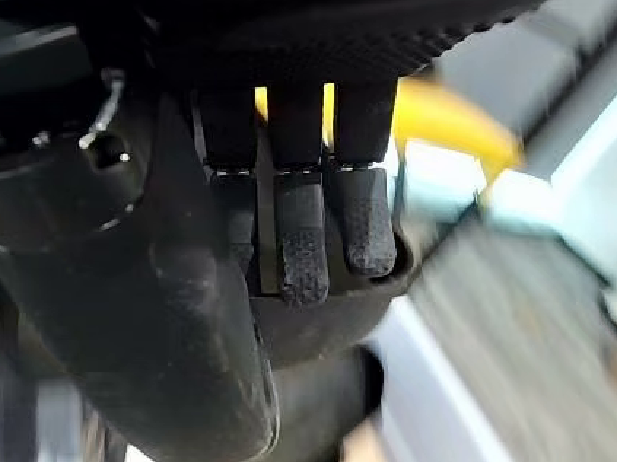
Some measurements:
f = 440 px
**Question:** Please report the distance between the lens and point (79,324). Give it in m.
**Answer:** 0.060 m from the camera.

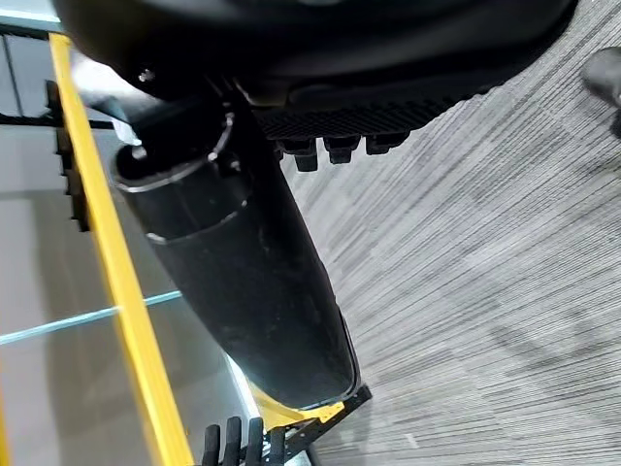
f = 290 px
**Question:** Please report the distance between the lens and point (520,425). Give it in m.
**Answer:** 0.624 m from the camera.

